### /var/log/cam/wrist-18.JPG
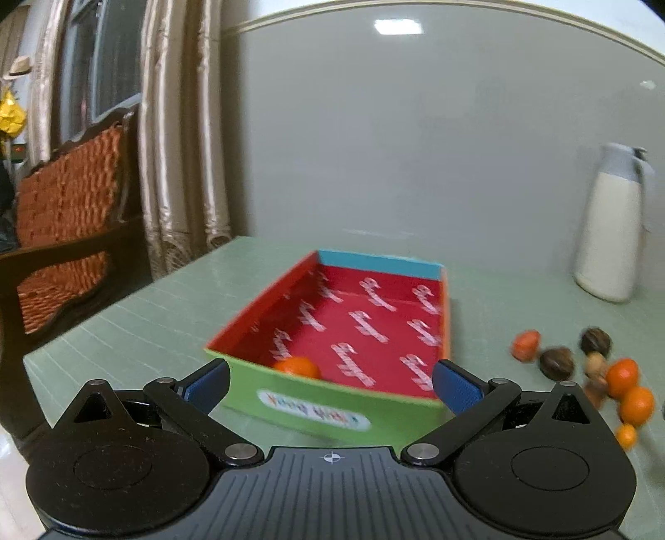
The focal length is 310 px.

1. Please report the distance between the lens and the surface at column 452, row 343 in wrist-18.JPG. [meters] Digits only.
0.320
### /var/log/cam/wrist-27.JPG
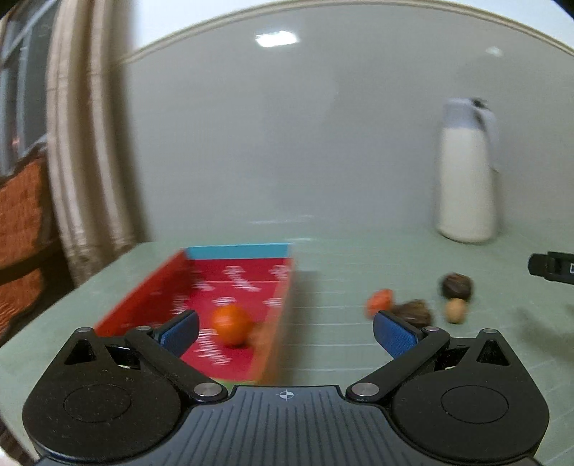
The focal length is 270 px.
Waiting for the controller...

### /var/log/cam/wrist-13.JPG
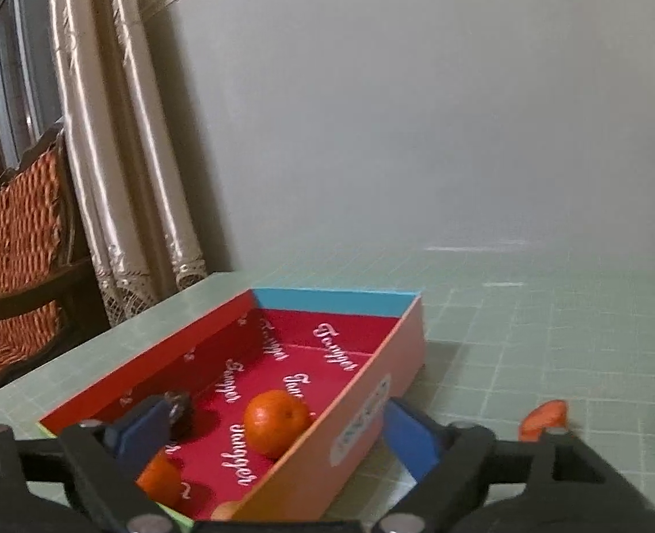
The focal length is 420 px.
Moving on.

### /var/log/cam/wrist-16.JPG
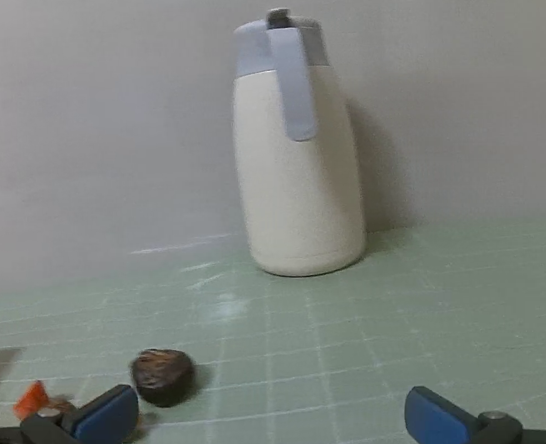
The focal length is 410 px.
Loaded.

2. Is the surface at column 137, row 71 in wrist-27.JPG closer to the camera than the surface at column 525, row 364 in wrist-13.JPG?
nope
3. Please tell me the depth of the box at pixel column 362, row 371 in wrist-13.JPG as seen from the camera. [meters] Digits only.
0.230
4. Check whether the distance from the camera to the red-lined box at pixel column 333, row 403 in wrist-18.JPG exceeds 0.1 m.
yep
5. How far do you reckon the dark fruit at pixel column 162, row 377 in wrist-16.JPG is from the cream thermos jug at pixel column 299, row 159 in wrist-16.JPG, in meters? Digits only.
0.235
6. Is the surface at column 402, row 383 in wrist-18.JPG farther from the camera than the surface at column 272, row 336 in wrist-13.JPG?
nope
